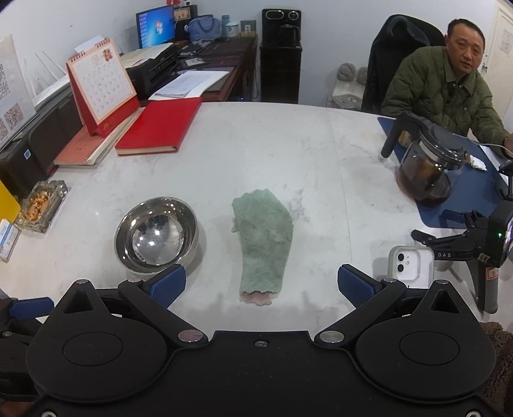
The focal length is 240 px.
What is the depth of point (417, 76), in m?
0.733
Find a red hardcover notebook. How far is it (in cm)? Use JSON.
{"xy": [161, 128], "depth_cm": 55.2}
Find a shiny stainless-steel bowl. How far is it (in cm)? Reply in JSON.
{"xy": [157, 235], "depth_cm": 32.5}
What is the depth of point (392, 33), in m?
0.822
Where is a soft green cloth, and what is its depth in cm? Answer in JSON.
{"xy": [262, 222], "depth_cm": 34.5}
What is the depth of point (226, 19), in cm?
147.6
